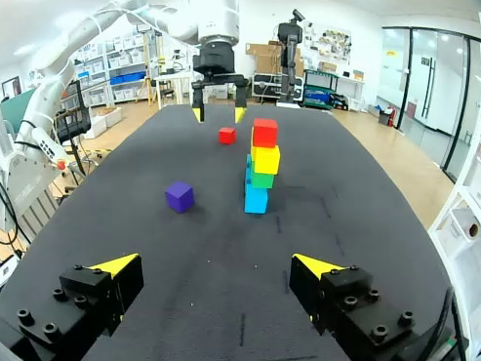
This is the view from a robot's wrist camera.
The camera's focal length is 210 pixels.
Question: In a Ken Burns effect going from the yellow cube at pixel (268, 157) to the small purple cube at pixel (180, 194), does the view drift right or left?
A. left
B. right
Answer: A

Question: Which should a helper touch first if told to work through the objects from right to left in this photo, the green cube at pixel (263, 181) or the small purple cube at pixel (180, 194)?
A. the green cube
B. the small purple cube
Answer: A

